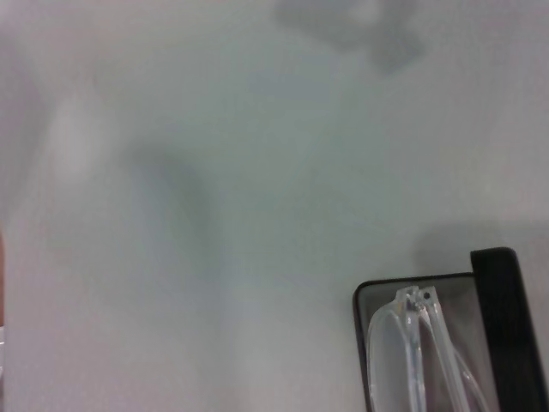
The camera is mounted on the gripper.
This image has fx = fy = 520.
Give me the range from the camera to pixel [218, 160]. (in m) About 0.307 m
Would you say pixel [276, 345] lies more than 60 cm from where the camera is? No
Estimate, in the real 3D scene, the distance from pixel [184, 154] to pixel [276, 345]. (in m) About 0.123 m
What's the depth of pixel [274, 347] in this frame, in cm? About 27.3 cm
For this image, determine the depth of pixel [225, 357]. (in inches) About 10.7 in
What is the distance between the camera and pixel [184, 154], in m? About 0.308 m
